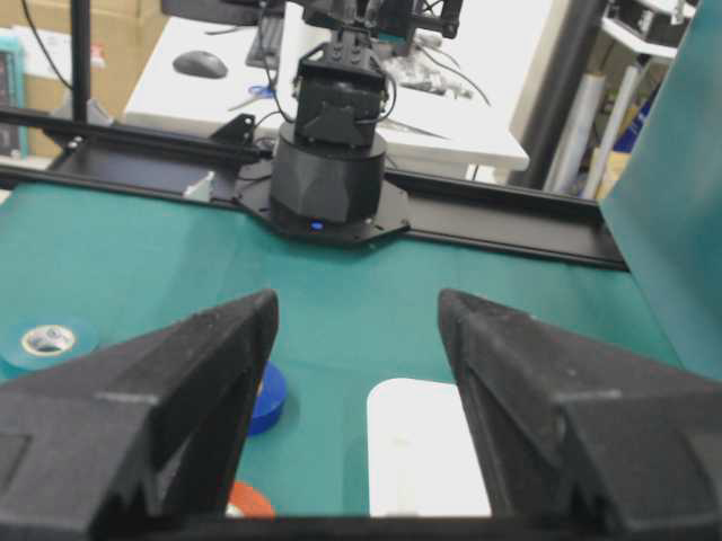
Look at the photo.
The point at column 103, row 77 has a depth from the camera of 100 in.
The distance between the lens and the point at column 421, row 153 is 56 in.
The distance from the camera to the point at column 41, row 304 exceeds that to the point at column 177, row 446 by 21 in.
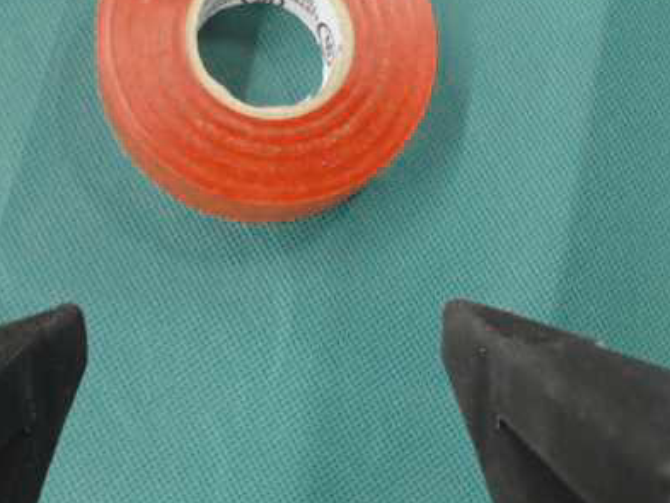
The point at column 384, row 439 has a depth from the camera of 10 in.
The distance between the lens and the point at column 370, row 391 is 10 in.
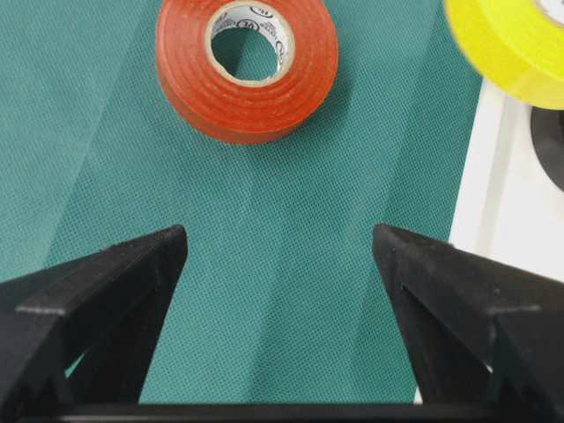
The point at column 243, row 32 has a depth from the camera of 10 in.
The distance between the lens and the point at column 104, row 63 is 9 in.
